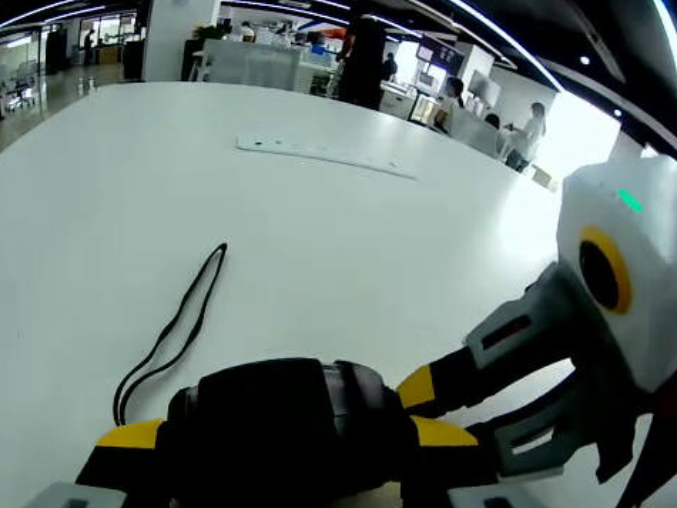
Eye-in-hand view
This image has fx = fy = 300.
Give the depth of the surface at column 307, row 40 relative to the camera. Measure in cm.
~481.4 centimetres
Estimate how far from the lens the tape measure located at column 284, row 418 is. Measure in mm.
~65 millimetres
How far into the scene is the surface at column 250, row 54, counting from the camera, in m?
~1.247 metres
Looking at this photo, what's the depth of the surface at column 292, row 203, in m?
~0.304 metres
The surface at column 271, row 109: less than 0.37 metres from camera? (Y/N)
N
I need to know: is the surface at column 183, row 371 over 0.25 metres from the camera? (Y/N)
N
